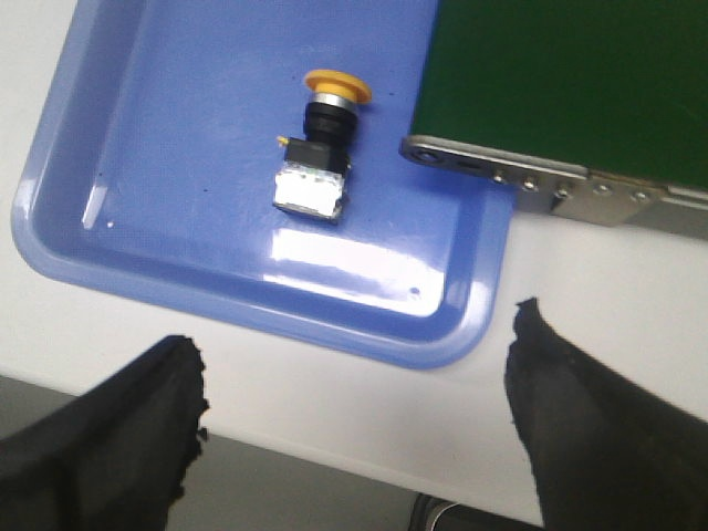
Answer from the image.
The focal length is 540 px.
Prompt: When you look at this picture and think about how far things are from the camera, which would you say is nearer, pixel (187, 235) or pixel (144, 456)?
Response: Pixel (144, 456)

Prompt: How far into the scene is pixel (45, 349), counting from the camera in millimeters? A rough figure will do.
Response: 319mm

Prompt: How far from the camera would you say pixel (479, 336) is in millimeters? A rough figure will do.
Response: 269mm

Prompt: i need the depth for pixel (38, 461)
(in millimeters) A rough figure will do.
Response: 65mm

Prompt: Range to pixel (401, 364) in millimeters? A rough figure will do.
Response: 272mm

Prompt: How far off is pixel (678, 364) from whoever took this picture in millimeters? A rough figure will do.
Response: 280mm

